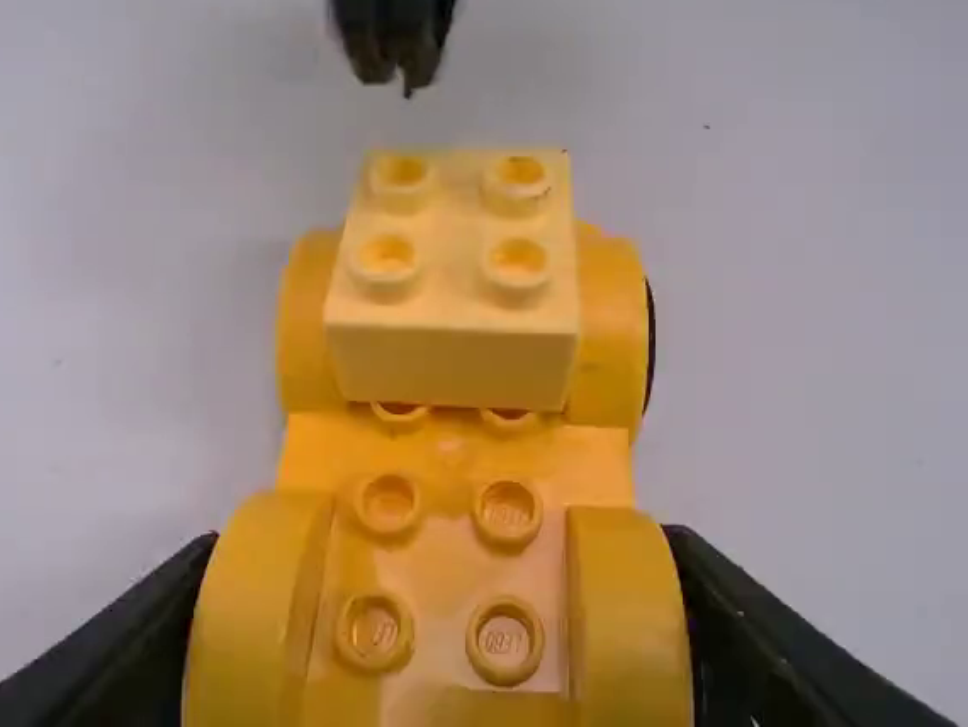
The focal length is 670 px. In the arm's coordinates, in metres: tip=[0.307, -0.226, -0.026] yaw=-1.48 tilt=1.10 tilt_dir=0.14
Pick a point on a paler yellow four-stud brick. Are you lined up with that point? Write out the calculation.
Paler yellow four-stud brick: pixel (454, 311)
Where the gripper would land if lowered vertically: (442, 566)
Error right in the image ~ 0.004 m
Error up in the image ~ 0.023 m
Image right, in the arm's axes = (cos(yaw), sin(yaw)) = (cos(-1.48), sin(-1.48)) = (0.091, -0.996)
Image up, in the arm's axes = (-sin(yaw), cos(yaw)) = (0.996, 0.091)
Move = error right * image right + error up * image up = 0.004 * (0.091, -0.996) + 0.023 * (0.996, 0.091) = (0.023, -0.002) m
Target = tip + move = (0.307, -0.226) + (0.023, -0.002) = (0.330, -0.228) m
Distance to move = sqrt(0.023**2 + (-0.002)**2) = 0.023 m
Lined up (within 0.02 m)? 0.023 >= 0.02, so no
